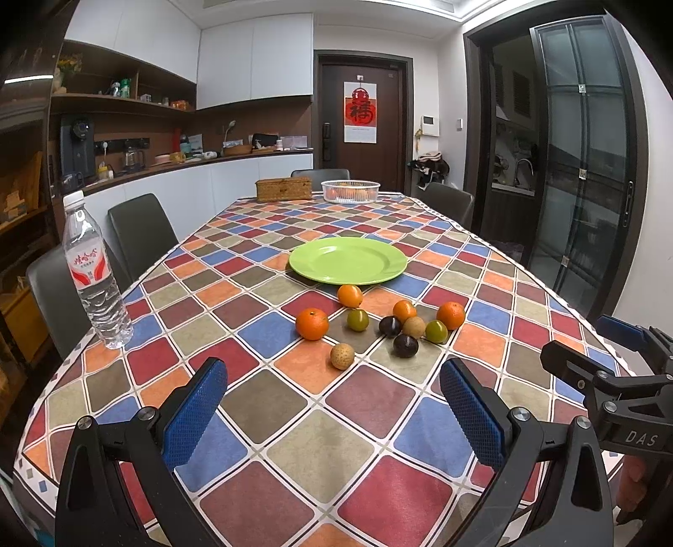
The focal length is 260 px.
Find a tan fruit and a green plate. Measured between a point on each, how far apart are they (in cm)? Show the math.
Tan fruit: at (342, 356), depth ≈ 25.9 cm
Green plate: at (337, 261), depth ≈ 50.3 cm
Offset across the image ≈ 12.0 cm
Depth offset = 50.3 − 25.9 = 24.4 cm
Total distance = √(offset across the image² + depth offset²) = √(12.0² + 24.4²) = 27.2 cm
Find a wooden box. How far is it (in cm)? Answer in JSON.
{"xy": [269, 189], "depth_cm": 108.6}
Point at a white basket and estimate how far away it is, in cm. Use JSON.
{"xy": [353, 192], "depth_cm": 102.3}
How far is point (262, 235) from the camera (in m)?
0.672
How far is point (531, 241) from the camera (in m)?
1.263
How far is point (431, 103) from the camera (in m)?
1.989
